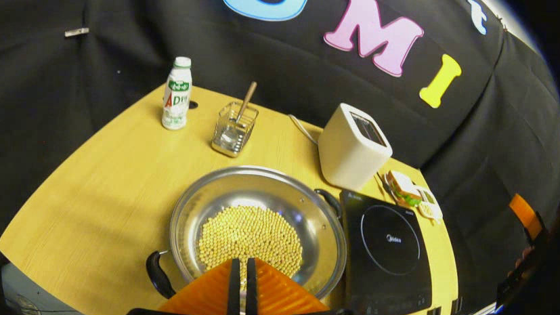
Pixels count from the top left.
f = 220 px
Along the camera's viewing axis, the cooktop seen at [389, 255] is 351 mm out.
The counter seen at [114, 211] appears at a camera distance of 280 mm.
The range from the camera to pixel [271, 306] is 81 mm.
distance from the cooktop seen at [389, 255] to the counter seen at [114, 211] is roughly 513 mm
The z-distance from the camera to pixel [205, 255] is 290 mm.
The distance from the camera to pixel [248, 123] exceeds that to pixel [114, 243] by 281 mm.
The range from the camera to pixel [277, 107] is 885 mm.
